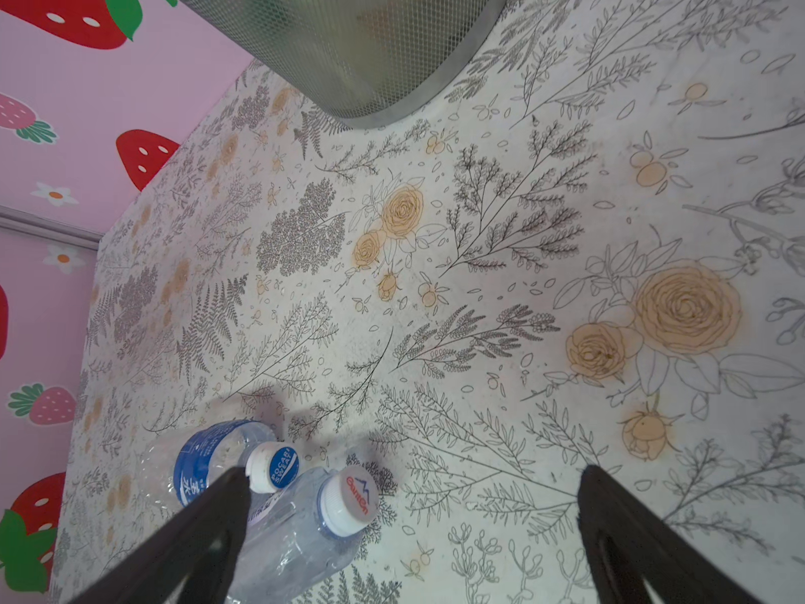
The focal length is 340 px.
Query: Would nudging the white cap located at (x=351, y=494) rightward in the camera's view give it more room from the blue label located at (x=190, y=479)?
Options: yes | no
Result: yes
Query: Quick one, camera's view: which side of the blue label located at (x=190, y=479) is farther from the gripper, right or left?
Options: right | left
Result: left
